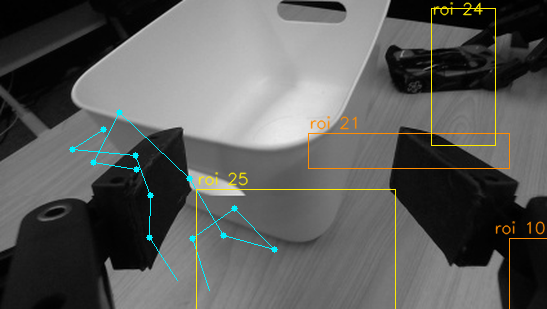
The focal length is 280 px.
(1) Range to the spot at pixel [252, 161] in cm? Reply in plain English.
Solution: I'd estimate 15.7 cm.
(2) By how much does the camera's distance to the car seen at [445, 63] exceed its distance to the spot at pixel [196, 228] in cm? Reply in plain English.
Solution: Approximately 8.5 cm.
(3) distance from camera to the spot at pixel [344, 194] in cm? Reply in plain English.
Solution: It's roughly 27.4 cm from the lens.
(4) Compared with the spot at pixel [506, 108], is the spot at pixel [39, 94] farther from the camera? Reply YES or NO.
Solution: YES
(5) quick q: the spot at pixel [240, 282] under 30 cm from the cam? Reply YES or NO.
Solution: YES
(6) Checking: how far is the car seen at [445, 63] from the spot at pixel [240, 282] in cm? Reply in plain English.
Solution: Best guess: 35.3 cm.
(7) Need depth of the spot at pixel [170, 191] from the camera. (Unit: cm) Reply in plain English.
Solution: It's 8.7 cm away.
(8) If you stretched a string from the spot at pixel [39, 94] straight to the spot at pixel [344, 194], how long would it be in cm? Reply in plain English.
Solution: Close to 217.1 cm.
